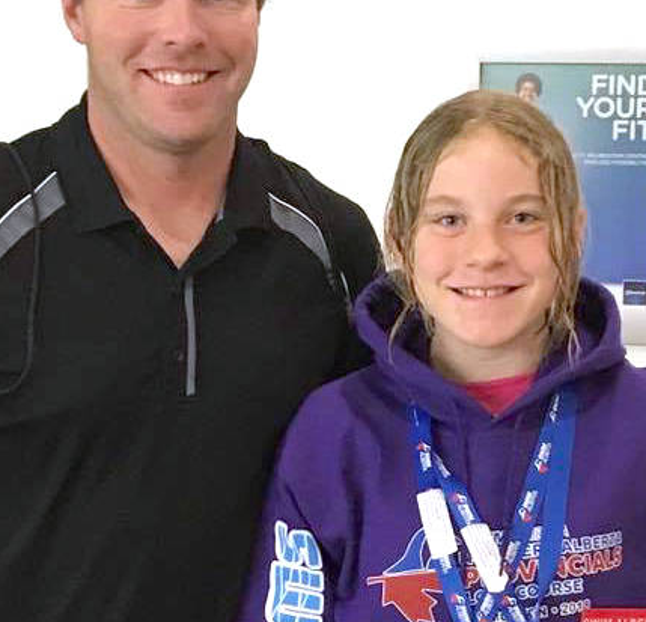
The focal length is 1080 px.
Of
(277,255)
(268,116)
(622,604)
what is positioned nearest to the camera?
(622,604)

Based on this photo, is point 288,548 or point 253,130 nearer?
point 288,548

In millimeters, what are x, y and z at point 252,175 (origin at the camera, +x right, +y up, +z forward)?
(-88, 170, 1369)

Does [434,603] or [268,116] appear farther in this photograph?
[268,116]

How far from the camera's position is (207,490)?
4.10 ft

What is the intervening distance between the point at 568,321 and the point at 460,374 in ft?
0.46

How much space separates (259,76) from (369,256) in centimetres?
73

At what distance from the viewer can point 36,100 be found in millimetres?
2138

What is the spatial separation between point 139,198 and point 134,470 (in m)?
0.32

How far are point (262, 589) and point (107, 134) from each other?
22.3 inches

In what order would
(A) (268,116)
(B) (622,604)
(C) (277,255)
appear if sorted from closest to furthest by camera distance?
(B) (622,604) < (C) (277,255) < (A) (268,116)

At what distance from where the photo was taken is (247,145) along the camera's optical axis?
1.43m

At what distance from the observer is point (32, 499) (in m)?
1.25

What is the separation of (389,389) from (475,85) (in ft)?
3.10

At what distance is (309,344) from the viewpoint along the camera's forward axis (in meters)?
1.33

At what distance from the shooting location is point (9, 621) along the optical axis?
1263mm

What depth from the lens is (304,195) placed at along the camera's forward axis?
1439 millimetres

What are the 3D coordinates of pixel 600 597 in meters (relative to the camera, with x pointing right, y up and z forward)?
(0.29, -0.30, 1.13)

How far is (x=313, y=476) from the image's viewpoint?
47.9 inches

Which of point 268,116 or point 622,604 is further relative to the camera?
point 268,116

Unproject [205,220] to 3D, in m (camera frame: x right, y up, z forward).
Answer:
(-0.14, 0.11, 1.31)

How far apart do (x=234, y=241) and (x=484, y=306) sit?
0.32 m

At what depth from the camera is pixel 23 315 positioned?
122cm
